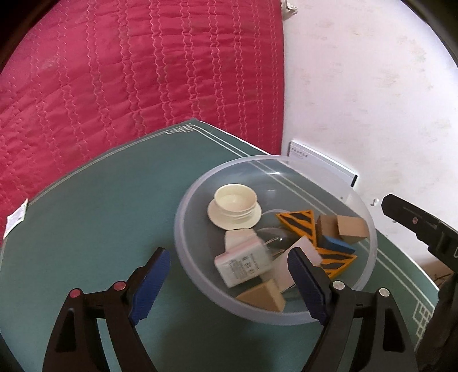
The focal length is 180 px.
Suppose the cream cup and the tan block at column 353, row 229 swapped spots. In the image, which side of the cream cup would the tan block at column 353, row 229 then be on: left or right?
left
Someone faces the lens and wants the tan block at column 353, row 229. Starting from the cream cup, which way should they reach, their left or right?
left
